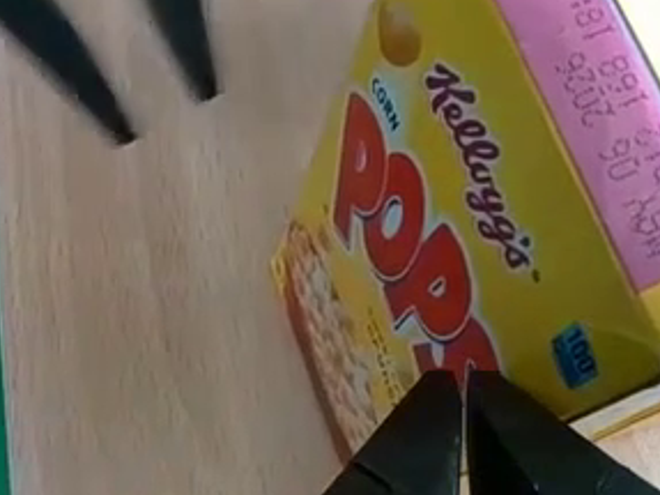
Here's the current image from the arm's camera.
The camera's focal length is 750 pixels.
distant one of the spot at pixel 435,157, the spot at pixel 5,173:
spot at pixel 5,173
the spot at pixel 284,143 observed depth (cm):
22.5
depth reading for the spot at pixel 102,275 (cm):
19.6
the spot at pixel 435,436 distance from lens (cm):
7.9
